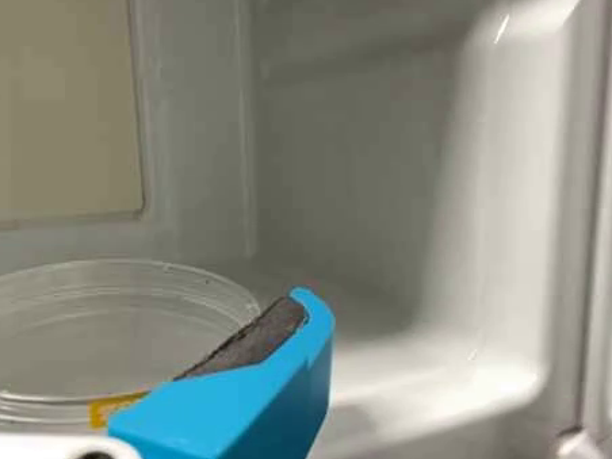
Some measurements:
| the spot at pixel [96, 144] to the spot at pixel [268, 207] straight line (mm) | 111 |
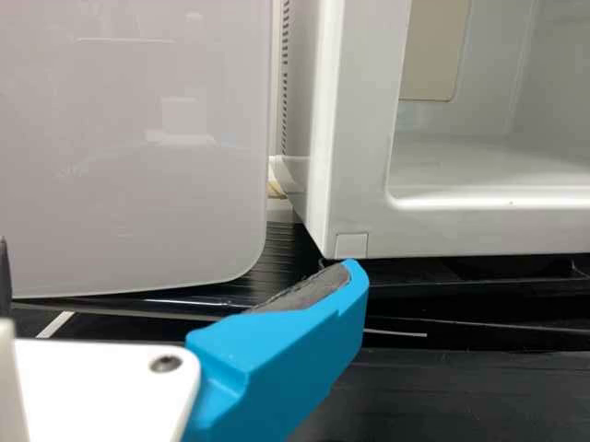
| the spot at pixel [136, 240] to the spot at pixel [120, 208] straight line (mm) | 27 |
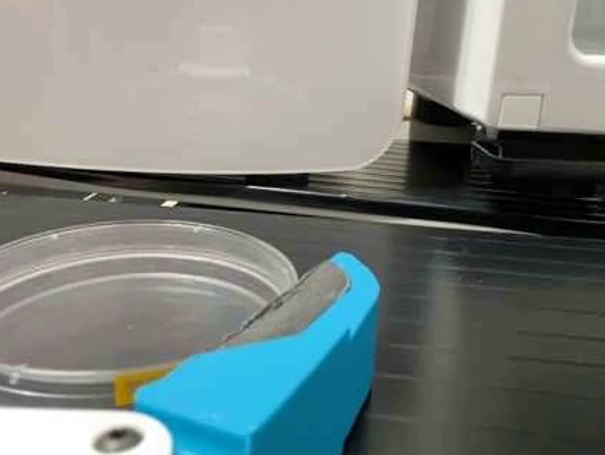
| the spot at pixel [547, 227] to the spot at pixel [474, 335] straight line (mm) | 184 |
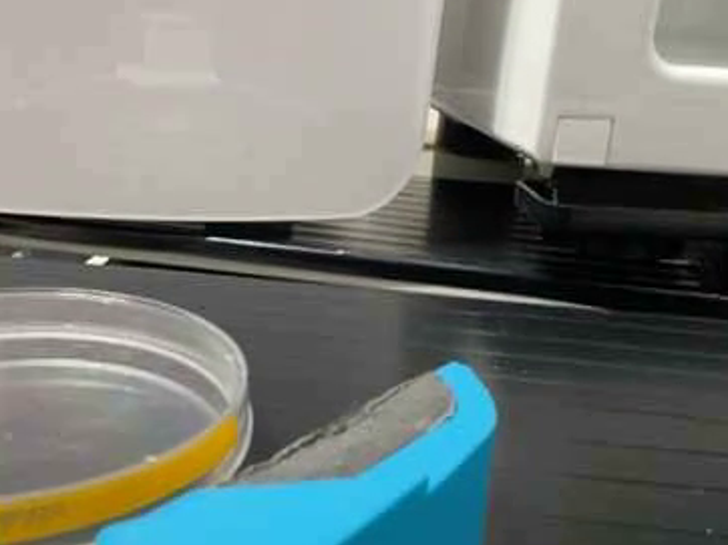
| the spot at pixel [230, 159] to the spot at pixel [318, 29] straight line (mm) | 67 |
